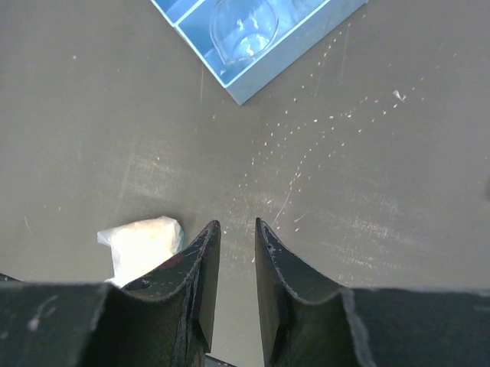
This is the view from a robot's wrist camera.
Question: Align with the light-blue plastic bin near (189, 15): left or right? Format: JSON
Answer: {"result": "left"}

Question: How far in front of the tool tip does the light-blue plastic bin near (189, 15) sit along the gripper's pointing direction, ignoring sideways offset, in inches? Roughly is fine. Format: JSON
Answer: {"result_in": 11}

